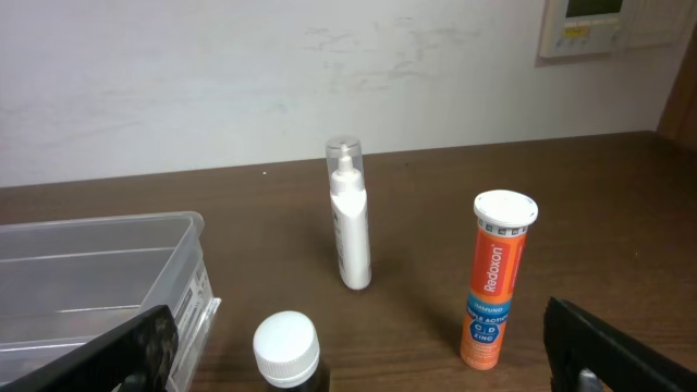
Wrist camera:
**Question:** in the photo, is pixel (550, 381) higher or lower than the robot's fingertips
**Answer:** Lower.

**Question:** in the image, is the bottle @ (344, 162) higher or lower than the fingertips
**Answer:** Higher.

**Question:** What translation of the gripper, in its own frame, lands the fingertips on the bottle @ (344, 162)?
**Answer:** 0.2 cm left / 2.7 cm down / 20.8 cm forward.

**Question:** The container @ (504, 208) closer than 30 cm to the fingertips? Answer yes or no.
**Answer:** Yes.

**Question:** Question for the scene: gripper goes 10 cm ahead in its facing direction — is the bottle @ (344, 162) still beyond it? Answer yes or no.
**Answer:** Yes.

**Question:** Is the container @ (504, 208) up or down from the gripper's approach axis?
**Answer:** Down.

